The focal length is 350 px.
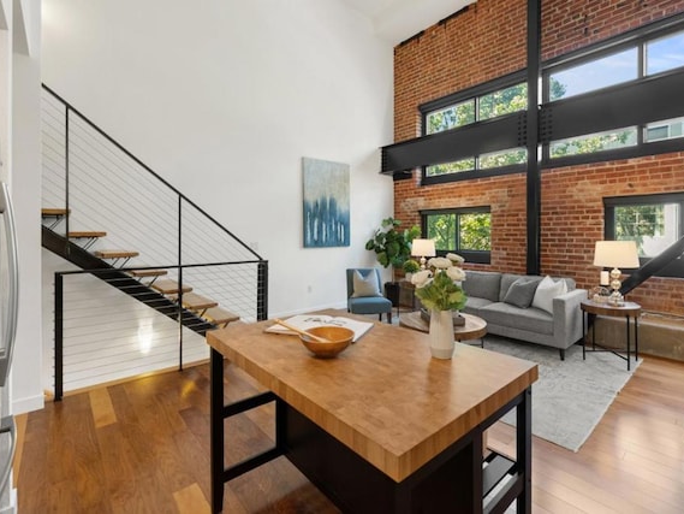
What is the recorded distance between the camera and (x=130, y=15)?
4124 millimetres

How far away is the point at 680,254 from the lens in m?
3.28

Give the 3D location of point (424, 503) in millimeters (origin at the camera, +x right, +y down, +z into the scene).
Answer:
(289, 852, 1211)

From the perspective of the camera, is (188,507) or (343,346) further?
(188,507)

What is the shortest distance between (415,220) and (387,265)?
1.04 metres

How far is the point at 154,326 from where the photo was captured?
428cm

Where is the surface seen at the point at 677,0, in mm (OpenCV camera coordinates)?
(3520, -2685, 3569)

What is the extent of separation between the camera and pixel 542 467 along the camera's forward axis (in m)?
1.95

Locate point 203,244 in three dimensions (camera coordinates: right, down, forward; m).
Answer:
(-1.79, -0.16, 4.67)

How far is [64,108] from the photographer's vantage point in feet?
12.4

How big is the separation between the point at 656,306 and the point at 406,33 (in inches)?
227

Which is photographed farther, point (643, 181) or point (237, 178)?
point (237, 178)

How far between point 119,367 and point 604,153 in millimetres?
6120

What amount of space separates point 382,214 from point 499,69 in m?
2.98

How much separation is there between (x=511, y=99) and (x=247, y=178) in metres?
4.05

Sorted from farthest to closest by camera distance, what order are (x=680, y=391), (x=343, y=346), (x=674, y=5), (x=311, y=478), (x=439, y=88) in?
(x=439, y=88)
(x=674, y=5)
(x=680, y=391)
(x=311, y=478)
(x=343, y=346)

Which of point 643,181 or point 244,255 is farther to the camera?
point 244,255

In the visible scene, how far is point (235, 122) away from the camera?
4918 mm

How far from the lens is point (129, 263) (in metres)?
4.07

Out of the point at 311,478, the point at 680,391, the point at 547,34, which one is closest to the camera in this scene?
the point at 311,478

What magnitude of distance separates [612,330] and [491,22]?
15.1 feet

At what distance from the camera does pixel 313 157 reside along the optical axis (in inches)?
225

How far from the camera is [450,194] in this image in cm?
587
